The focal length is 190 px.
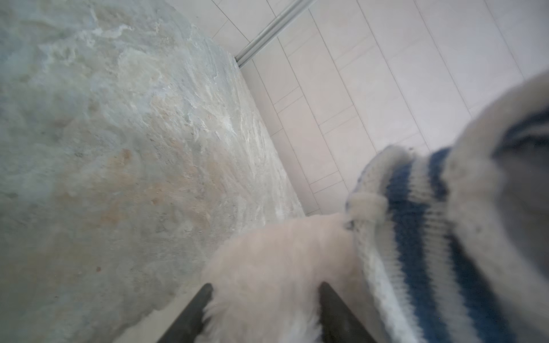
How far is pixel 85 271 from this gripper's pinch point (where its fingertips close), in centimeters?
16.8

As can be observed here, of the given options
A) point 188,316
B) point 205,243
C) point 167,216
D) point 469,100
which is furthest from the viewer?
point 469,100

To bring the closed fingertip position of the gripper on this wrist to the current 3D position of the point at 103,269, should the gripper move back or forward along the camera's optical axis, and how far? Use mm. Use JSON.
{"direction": "forward", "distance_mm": 79}

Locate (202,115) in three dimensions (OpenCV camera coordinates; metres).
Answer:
(-0.133, -0.132, 0.403)

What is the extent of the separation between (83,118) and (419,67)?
821mm

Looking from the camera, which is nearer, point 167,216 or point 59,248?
point 59,248

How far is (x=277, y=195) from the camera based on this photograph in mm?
557

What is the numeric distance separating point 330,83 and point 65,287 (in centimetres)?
77.9

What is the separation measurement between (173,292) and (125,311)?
0.161ft

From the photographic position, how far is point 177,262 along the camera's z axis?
9.22 inches

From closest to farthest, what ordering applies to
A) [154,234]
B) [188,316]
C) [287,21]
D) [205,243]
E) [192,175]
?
[188,316]
[154,234]
[205,243]
[192,175]
[287,21]

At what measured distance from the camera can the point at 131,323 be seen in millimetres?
175

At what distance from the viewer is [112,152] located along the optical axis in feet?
0.726

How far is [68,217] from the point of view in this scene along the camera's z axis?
6.62 inches

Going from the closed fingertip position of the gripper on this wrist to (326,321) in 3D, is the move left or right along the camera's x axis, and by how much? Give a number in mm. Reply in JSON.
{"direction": "right", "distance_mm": 26}

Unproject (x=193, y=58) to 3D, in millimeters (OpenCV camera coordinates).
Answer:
(-176, -283, 469)

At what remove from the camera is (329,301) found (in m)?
0.078

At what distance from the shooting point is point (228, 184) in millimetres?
382

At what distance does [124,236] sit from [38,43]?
0.213 m

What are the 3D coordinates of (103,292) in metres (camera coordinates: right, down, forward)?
(-0.141, 0.089, 0.167)

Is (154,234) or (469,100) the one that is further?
(469,100)

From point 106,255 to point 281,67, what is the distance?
0.769 meters

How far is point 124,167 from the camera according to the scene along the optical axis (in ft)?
0.743

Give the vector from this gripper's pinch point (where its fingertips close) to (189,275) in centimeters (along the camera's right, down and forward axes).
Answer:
(-9.4, 5.8, 14.5)

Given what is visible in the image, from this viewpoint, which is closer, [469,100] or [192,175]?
[192,175]

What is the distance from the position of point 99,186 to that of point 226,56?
0.629 meters

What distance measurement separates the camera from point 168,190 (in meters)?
0.262
